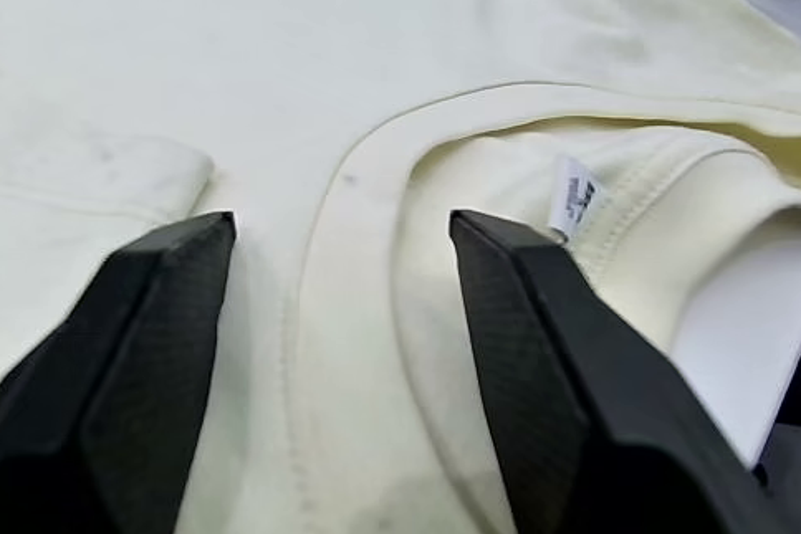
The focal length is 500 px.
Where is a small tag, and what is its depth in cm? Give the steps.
Location: (575, 194)
Opposite edges: (552, 197), (596, 204)
Apparent span = √((596 − 552)² + (204 − 197)²) = 45 px
Real span ≈ 1.0 cm
Distance = focal length × real span ÷ apparent span = 500 × 1.0 ÷ 45 = 11.1 cm
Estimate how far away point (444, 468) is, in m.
0.077
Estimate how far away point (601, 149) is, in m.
0.133
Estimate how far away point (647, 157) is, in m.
0.126
